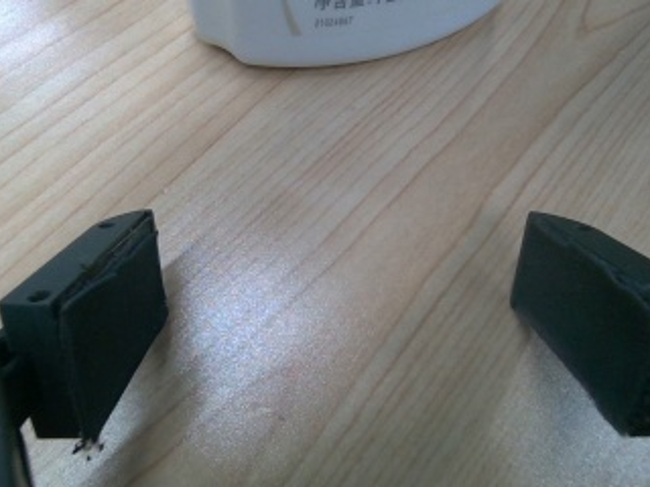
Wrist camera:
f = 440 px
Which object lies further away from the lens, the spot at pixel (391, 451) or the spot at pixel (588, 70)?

spot at pixel (588, 70)

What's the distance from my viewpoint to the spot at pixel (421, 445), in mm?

91

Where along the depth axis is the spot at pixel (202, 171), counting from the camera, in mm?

115

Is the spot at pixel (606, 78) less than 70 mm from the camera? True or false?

false

